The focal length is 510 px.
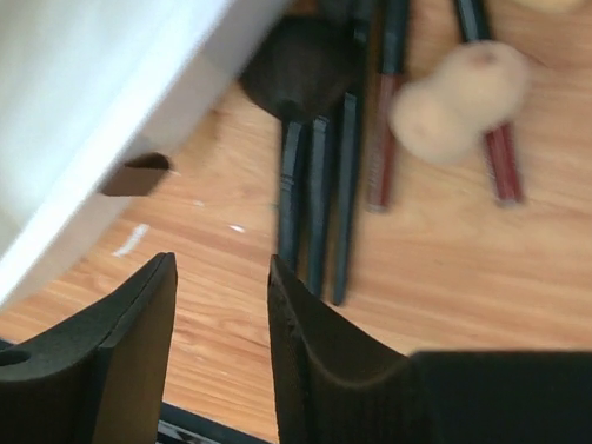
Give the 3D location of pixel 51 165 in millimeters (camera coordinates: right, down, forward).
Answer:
(-154, -35, 301)

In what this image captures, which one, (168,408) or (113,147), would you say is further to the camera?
(168,408)

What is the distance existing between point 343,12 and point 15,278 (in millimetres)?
198

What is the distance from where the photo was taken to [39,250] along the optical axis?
0.224m

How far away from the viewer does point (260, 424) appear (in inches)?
12.72

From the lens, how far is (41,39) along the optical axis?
27.6cm

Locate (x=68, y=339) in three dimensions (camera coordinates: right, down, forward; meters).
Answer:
(-0.038, 0.019, 0.080)

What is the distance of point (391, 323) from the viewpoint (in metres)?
0.280

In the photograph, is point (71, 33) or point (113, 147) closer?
point (113, 147)

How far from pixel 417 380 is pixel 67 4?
0.300 m

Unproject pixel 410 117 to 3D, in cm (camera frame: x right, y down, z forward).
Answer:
(4.6, -4.3, 21.3)

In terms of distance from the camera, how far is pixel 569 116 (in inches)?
9.05

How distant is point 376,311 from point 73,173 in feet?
0.557

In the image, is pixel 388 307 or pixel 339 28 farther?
pixel 388 307

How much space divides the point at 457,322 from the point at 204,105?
0.562ft

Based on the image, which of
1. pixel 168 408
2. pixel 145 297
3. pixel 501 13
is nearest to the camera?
pixel 145 297

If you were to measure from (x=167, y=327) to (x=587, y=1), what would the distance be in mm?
210

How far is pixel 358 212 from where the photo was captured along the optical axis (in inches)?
10.44

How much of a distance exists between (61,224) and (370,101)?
154 millimetres

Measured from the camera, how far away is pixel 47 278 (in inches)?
12.03

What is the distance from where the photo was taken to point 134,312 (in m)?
0.094

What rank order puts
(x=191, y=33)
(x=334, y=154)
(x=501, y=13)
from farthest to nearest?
(x=334, y=154)
(x=501, y=13)
(x=191, y=33)

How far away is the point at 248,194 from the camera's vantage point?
0.276 metres
